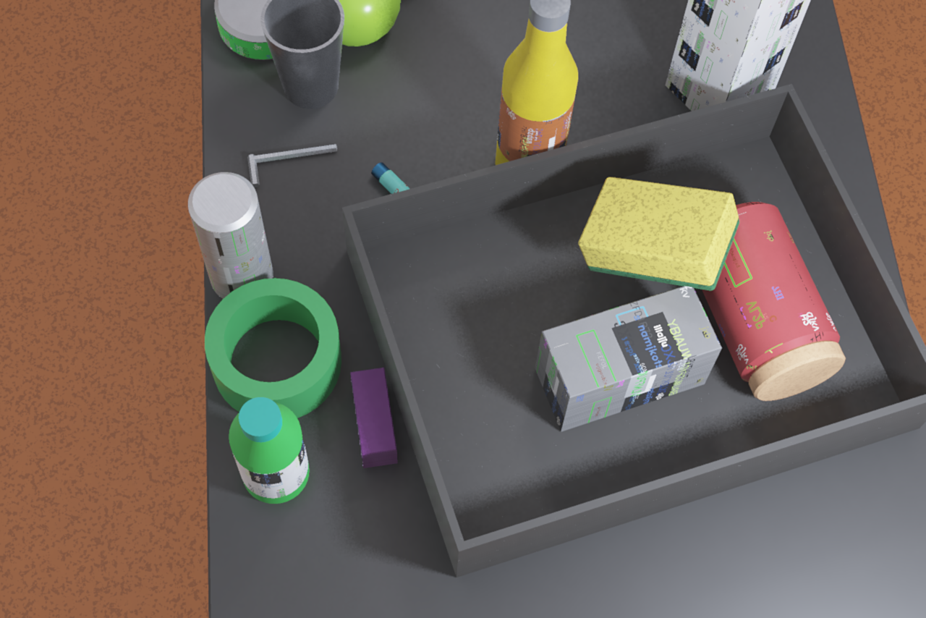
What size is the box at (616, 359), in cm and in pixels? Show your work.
Physical size: about 14.3 cm
Opposite edges: (542, 384), (712, 328)
Size in pixels = sqrt((712 - 542)^2 + (384 - 328)^2) = 179 px
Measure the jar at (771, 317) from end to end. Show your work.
Physical size: about 13.5 cm
Opposite edges: (733, 238), (806, 389)
Size in pixels = sqrt((806 - 733)^2 + (389 - 238)^2) = 168 px
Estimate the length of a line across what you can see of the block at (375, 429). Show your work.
Physical size: about 7.7 cm
Opposite edges: (367, 370), (381, 465)
Size in pixels = sqrt((381 - 367)^2 + (465 - 370)^2) = 96 px
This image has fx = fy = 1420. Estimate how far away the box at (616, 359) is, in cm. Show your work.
Depth = focal length * physical size / size in pixels = 1420 * 14.3 / 179 = 113.4 cm
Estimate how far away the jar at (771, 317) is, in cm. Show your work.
Depth = focal length * physical size / size in pixels = 1420 * 13.5 / 168 = 114.1 cm
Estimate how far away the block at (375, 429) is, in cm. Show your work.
Depth = focal length * physical size / size in pixels = 1420 * 7.7 / 96 = 113.9 cm
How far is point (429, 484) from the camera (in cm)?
109.9
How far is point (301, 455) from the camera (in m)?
1.07
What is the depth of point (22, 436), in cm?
205.5
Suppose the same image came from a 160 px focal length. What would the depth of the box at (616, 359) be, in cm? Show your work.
Depth = focal length * physical size / size in pixels = 160 * 14.3 / 179 = 12.8 cm
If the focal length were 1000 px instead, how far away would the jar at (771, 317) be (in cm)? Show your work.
Depth = focal length * physical size / size in pixels = 1000 * 13.5 / 168 = 80.4 cm
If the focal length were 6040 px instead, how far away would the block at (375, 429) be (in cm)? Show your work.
Depth = focal length * physical size / size in pixels = 6040 * 7.7 / 96 = 484.5 cm
